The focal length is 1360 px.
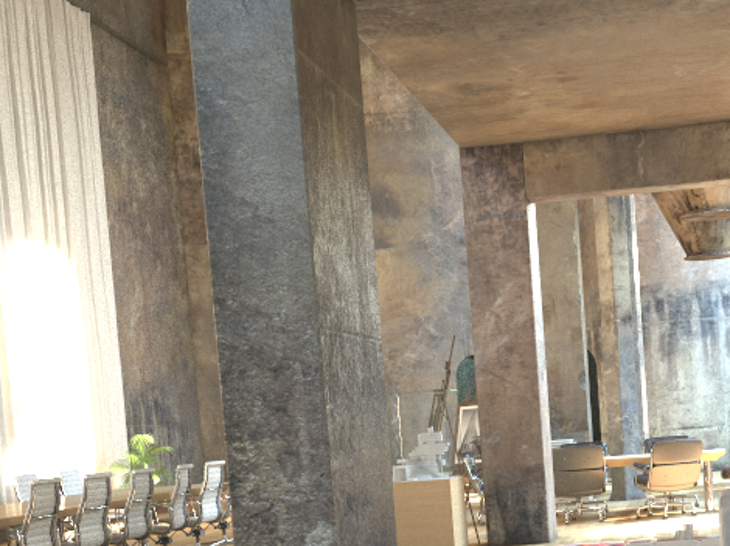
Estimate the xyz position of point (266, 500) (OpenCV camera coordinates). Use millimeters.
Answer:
(-416, 942, 5701)

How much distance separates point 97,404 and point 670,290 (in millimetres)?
10789

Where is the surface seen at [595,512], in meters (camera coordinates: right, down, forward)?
(2.86, 2.95, 16.70)

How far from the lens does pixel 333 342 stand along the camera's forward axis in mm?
5905

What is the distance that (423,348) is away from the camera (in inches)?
1073

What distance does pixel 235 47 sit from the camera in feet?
19.4

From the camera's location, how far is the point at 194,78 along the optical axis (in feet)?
19.5

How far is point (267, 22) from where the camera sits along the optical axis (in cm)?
589

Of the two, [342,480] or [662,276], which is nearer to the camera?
[342,480]

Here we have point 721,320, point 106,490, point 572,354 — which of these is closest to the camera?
point 106,490

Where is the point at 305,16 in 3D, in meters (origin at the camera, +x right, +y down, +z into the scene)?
(-0.23, -1.04, 6.04)

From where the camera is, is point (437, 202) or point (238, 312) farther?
point (437, 202)

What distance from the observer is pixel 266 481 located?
5.71 meters

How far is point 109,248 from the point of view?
24815 millimetres

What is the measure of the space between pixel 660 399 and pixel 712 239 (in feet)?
16.7

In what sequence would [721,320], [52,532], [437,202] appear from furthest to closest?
1. [437,202]
2. [721,320]
3. [52,532]

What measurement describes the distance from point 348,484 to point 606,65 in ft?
19.0

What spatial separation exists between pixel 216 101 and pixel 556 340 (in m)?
14.6

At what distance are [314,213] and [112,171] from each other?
804 inches

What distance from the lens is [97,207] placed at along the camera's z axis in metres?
24.5

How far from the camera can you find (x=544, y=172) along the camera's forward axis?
524 inches

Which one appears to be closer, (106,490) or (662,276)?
(106,490)

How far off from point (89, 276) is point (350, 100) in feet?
58.1
